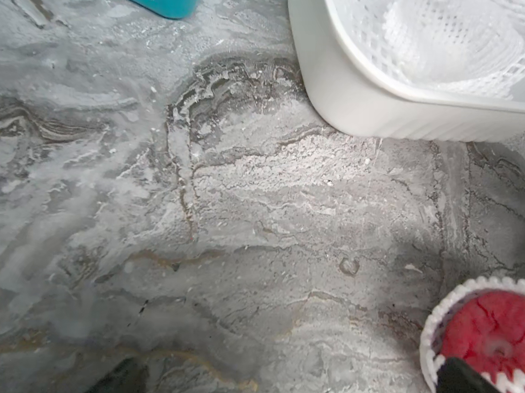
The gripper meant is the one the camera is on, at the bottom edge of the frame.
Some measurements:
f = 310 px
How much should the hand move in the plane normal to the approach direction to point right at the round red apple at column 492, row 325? right by 0.096 m, then down by 0.027 m
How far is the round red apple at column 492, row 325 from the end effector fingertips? roughly 0.110 m
